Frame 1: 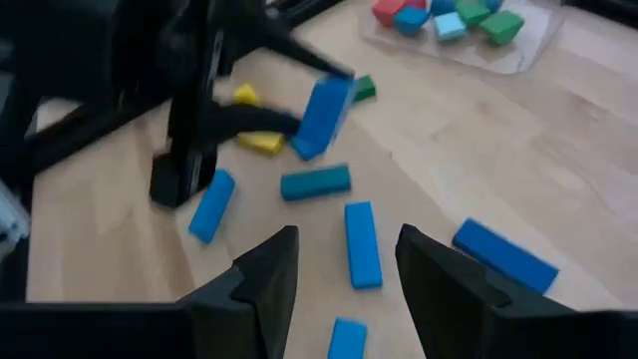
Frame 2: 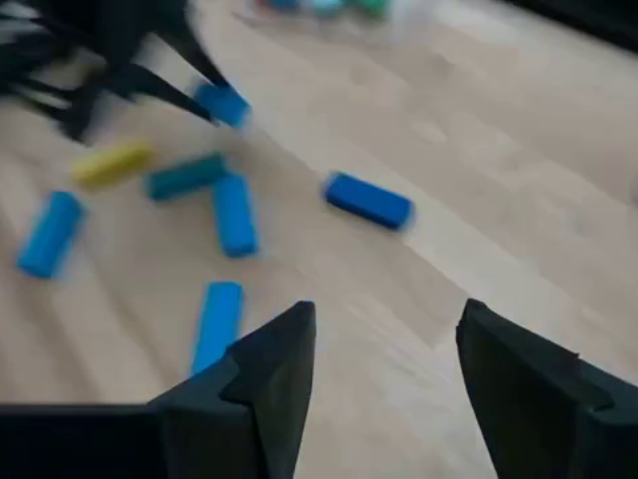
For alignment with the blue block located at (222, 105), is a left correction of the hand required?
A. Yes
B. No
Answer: A.
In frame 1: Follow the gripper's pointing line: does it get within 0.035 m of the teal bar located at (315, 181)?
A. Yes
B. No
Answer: B.
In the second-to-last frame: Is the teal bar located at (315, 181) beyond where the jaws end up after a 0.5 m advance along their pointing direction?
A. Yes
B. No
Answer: B.
